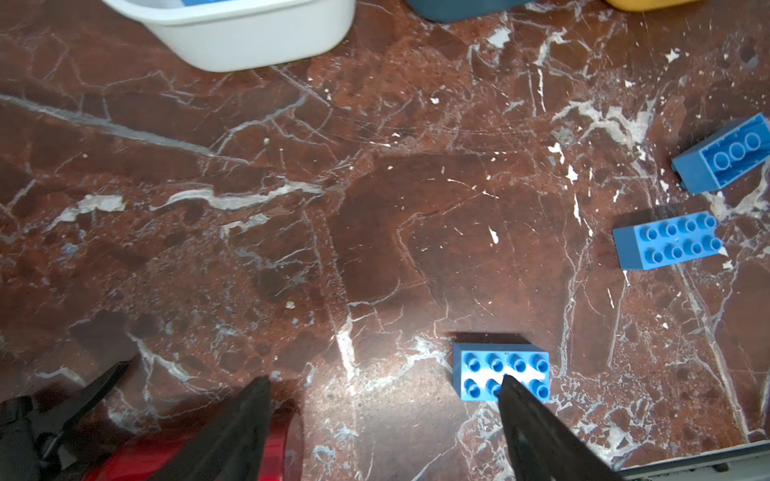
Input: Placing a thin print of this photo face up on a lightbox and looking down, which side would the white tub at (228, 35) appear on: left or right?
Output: left
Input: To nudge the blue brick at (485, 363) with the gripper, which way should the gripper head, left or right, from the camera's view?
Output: right
